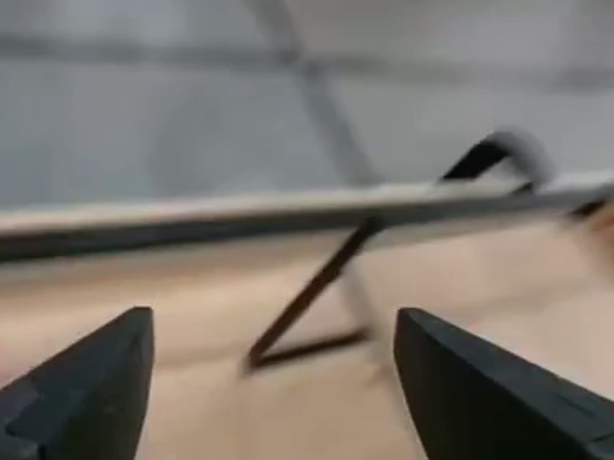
[INFO] range to the spot at column 24, row 343 (m): 0.33
[INFO] camera depth of the spot at column 136, row 397 (m): 0.09
[INFO] far object the spot at column 542, row 347 vs the spot at column 467, row 397: spot at column 542, row 347
[INFO] camera-to-spot at column 40, row 57 distance (m): 1.68
